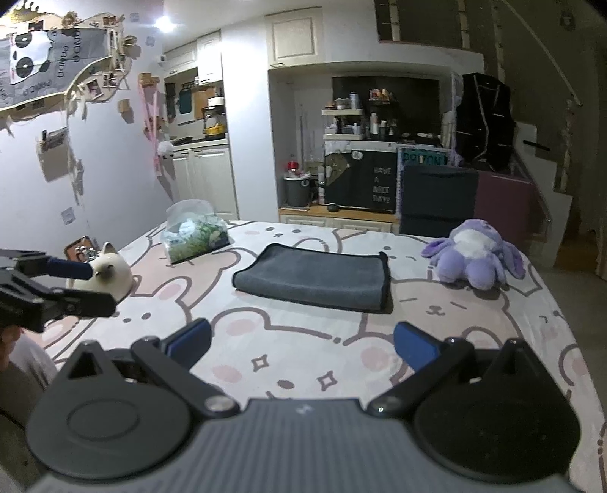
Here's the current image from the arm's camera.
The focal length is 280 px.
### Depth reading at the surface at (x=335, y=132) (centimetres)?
214.0 centimetres

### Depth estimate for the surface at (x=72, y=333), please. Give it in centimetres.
43.3 centimetres

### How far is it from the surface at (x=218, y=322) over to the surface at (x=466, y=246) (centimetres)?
52.5 centimetres

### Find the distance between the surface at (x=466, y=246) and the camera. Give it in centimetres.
53.6 centimetres

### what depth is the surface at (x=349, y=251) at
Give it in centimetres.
68.6 centimetres

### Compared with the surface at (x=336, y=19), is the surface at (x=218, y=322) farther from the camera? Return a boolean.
false

